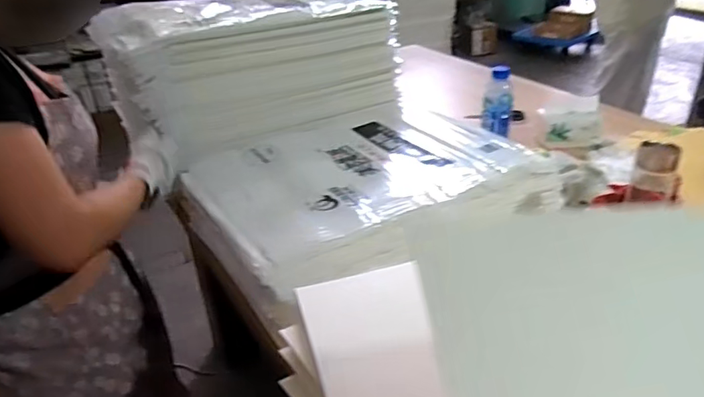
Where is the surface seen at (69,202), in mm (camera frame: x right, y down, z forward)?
(-347, 5, 676)

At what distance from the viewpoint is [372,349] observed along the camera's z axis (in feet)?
2.08

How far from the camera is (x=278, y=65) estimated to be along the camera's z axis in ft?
4.07

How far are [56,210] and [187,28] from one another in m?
0.55

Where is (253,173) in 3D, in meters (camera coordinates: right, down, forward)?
(-0.189, -0.048, 1.050)

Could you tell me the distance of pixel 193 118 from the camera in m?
1.15

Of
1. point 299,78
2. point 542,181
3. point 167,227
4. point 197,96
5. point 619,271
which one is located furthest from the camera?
point 167,227

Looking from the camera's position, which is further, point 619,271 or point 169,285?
point 169,285

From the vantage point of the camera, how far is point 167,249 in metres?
1.78

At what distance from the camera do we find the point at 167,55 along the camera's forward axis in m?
1.07

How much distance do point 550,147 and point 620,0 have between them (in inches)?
61.51

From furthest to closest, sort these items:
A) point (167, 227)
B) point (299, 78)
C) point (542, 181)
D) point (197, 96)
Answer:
point (167, 227) → point (299, 78) → point (197, 96) → point (542, 181)

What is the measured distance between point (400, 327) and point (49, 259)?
432 mm

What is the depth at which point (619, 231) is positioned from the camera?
57.4 cm

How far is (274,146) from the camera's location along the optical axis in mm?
1153

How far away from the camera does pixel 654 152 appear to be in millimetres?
855

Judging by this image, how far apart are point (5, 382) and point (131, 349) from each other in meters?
0.18

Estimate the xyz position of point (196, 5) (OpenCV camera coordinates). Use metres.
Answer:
(-0.355, -0.442, 1.266)

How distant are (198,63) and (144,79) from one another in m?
0.11

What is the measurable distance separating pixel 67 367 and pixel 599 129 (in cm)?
124.0

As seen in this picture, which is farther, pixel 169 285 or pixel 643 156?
pixel 169 285

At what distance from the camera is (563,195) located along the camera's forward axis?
41.52 inches

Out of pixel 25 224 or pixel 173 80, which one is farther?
pixel 173 80
